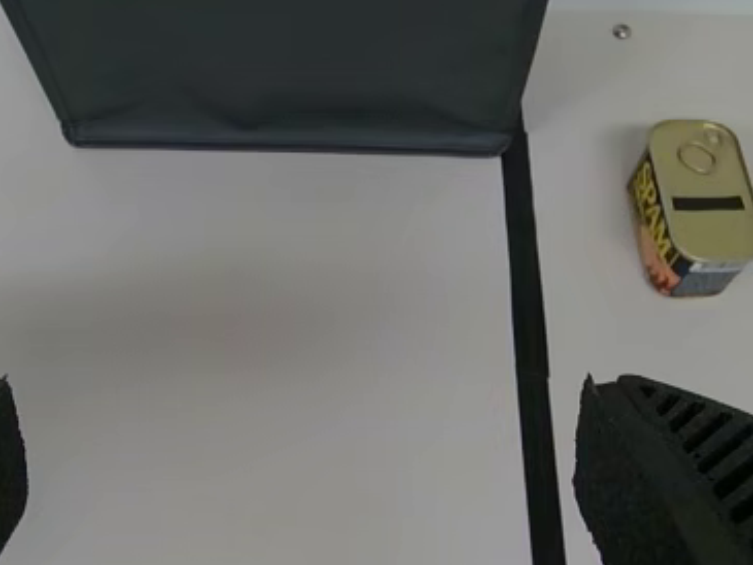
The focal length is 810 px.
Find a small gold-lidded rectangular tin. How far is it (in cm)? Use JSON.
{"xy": [694, 201], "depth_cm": 46.5}
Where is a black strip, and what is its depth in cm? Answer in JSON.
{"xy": [525, 252], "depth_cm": 50.1}
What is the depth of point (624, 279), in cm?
49.5
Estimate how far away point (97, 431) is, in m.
0.447
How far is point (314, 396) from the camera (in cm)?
45.9
